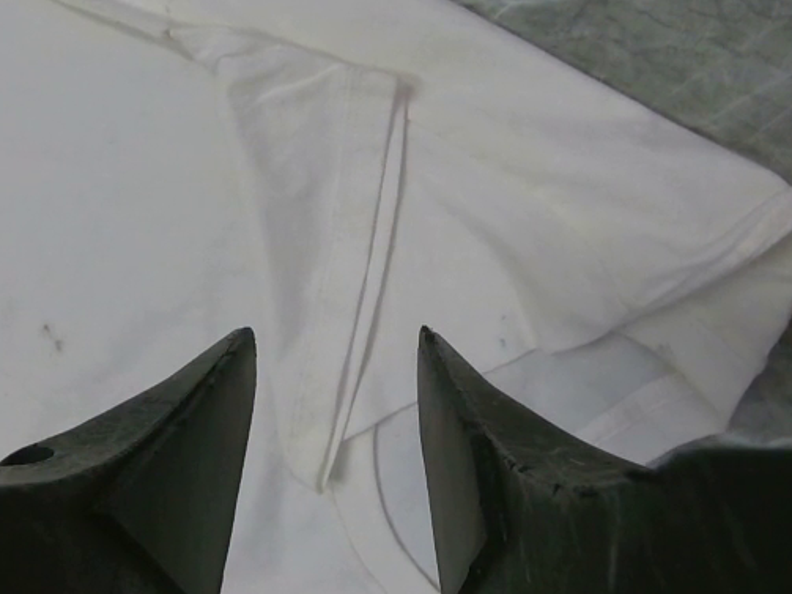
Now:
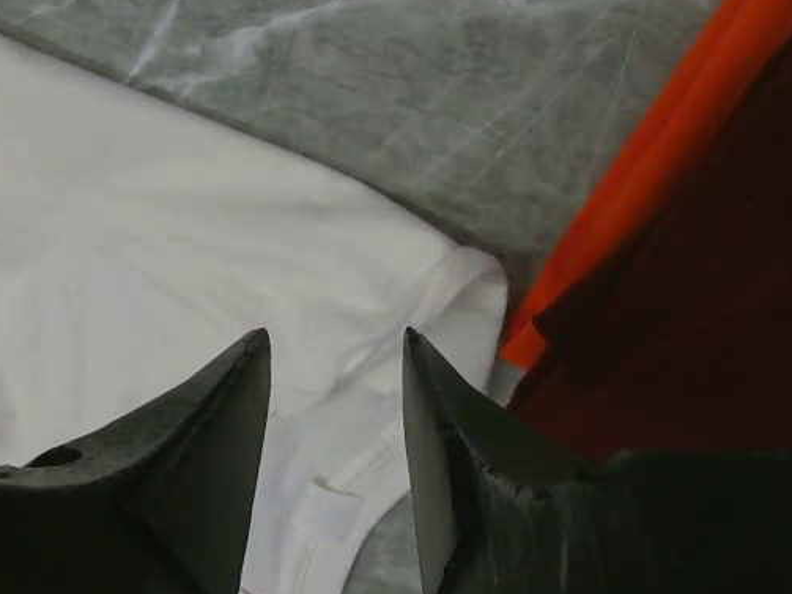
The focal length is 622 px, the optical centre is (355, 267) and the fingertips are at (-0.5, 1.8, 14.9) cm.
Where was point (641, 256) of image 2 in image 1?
out of view
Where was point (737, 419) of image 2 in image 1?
out of view
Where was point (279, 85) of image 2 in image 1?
[596, 15]
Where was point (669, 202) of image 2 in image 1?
out of view
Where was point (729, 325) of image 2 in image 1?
out of view
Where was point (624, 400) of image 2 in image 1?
out of view
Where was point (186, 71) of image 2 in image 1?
out of view
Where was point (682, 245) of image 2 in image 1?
out of view
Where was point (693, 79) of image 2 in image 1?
out of view
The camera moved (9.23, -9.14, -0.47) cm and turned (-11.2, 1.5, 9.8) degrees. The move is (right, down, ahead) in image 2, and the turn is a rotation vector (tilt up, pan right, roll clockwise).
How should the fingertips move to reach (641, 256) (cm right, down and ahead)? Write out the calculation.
In image 1: out of view, so can't triangulate
Depth by eye: about 17.4 cm
Right of the camera = (x - centre x) * depth / focal length = (641 - 355) * 17.4 / 622 = 8.0 cm
Down from the camera = (y - centre y) * depth / focal length = (256 - 267) * 17.4 / 622 = -0.3 cm
Offset = (right, down, depth) - fingertips = (8.0, -0.3, 17.4) - (-0.5, 1.8, 14.9) = (8.5, -2.1, 2.5) cm
Between the fingers? no
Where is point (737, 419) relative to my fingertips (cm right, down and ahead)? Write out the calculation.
In image 1: out of view, so can't triangulate
Depth by eye: about 18.4 cm
Right of the camera = (x - centre x) * depth / focal length = (737 - 355) * 18.4 / 622 = 11.3 cm
Down from the camera = (y - centre y) * depth / focal length = (419 - 267) * 18.4 / 622 = 4.5 cm
Offset = (right, down, depth) - fingertips = (11.3, 4.5, 18.4) - (-0.5, 1.8, 14.9) = (11.8, 2.7, 3.5) cm
Between the fingers? no
